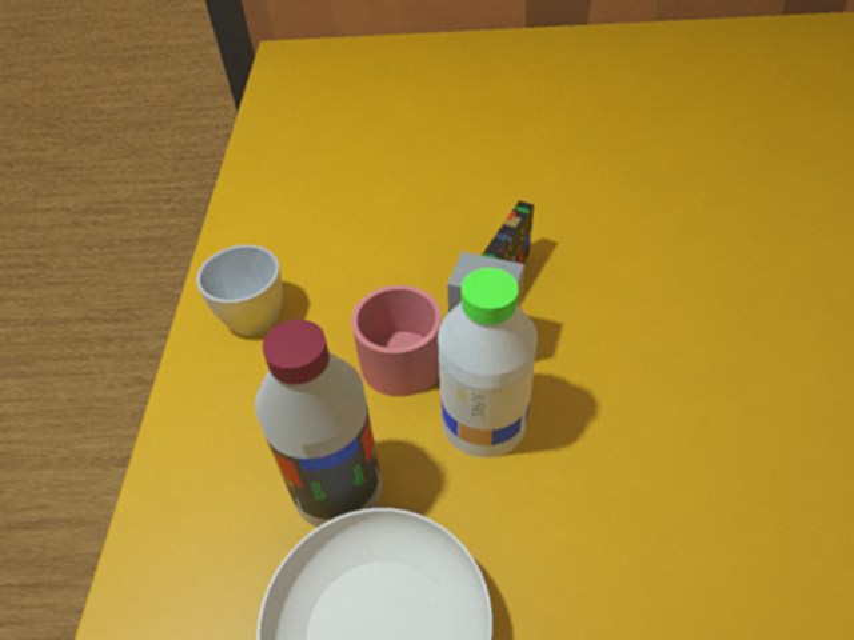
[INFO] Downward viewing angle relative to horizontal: 49 deg
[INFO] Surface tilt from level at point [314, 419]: 62 deg
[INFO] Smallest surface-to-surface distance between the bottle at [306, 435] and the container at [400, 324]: 5 cm
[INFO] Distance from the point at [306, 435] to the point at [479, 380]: 10 cm
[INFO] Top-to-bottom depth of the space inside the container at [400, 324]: 5 cm
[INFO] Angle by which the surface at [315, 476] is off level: 90 deg
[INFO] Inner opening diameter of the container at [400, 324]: 5 cm
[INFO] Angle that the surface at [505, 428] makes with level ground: 90 deg
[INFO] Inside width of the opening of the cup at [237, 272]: 5 cm
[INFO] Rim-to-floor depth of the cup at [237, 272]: 4 cm
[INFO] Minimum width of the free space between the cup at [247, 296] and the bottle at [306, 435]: 11 cm
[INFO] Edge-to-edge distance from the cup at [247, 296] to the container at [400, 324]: 7 cm
